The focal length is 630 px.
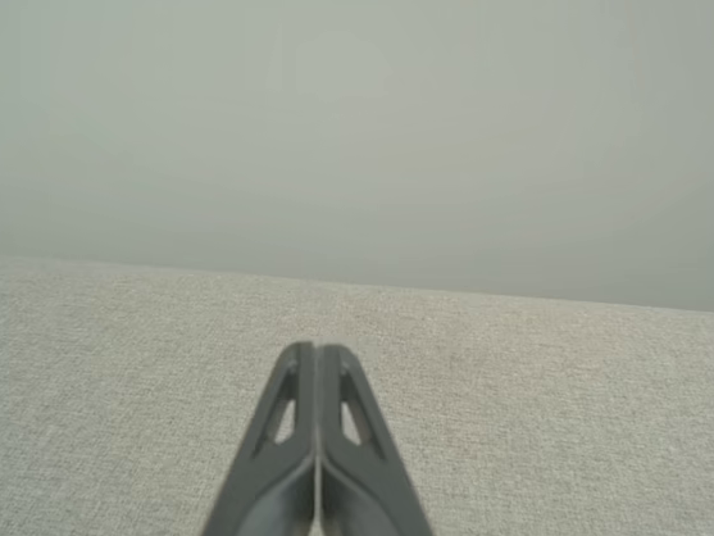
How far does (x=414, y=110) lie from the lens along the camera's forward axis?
613 millimetres

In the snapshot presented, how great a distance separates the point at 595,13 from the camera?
1.825 ft

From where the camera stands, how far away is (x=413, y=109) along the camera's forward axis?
61.4 cm

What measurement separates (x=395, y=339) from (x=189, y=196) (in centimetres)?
38.7

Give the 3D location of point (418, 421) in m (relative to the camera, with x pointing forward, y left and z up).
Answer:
(0.319, -0.031, -0.078)

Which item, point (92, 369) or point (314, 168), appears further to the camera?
point (314, 168)

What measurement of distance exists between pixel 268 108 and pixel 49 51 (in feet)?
0.775

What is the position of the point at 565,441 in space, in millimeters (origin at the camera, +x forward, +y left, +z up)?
(315, -102, -86)

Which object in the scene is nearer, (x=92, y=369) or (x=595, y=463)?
(x=595, y=463)

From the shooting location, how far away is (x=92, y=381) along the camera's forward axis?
12.95 inches

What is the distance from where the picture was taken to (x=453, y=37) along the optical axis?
0.578 m

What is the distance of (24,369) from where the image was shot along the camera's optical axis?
13.14 inches

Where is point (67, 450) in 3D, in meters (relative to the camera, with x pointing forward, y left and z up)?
(0.283, 0.138, -0.087)

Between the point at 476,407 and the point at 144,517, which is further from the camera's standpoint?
the point at 476,407

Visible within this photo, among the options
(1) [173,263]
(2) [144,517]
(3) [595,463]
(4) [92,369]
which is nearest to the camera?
(2) [144,517]

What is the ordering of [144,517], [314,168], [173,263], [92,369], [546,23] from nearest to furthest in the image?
[144,517], [92,369], [546,23], [314,168], [173,263]

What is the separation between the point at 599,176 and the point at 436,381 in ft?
1.192

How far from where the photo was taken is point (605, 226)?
65.0 cm

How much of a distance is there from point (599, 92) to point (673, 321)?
0.236m

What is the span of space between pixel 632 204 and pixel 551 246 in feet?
0.273

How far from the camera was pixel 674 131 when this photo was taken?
0.597 meters

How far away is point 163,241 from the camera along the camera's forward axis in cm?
72.5

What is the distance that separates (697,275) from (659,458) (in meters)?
0.414
